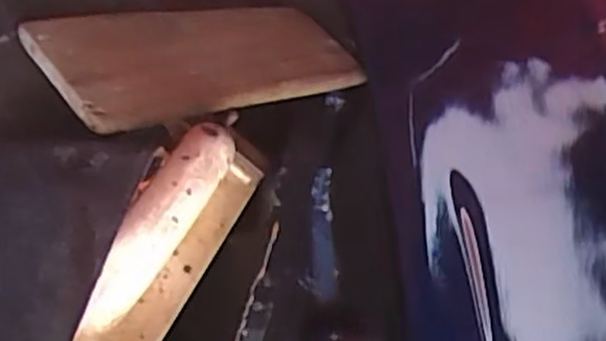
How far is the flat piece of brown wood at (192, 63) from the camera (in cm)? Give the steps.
Opposite edges: (47, 78), (348, 52)
True span ≈ 19.2 cm
Span in the image = sqrt((348 - 47)^2 + (78 - 52)^2) = 302 px
Focal length ≈ 730 px
Depth = focal length * true span / span in the image = 730 * 19.2 / 302 = 46.4 cm
